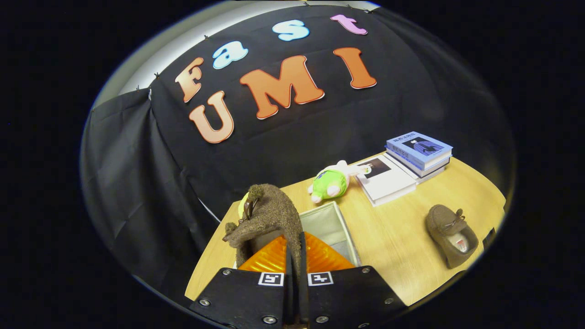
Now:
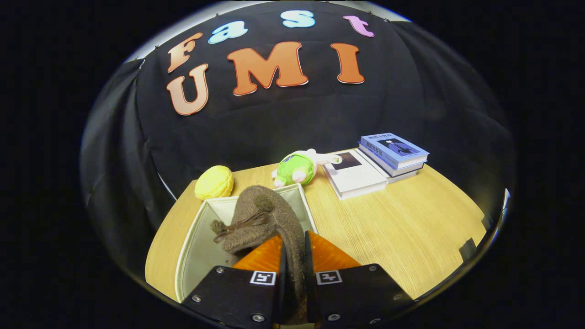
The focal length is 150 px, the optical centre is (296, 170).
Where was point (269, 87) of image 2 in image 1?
[290, 106]
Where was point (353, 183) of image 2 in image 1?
[384, 189]
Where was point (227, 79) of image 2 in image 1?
[247, 103]
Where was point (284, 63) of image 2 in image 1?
[297, 80]
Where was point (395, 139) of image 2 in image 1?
[419, 137]
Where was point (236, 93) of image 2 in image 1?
[259, 116]
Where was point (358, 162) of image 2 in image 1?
[387, 167]
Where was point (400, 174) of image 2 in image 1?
[428, 173]
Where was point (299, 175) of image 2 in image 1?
[333, 189]
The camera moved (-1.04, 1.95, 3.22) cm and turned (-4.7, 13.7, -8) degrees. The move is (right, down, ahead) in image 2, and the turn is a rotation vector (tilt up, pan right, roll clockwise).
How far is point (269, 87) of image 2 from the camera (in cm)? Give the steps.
Same point in image 1: (290, 106)
Lens distortion: too large to triangulate
Depth by eye ≈ 57.9 cm
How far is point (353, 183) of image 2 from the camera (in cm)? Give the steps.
Same point in image 1: (384, 189)
Lens distortion: too large to triangulate
Depth by eye ≈ 41.6 cm
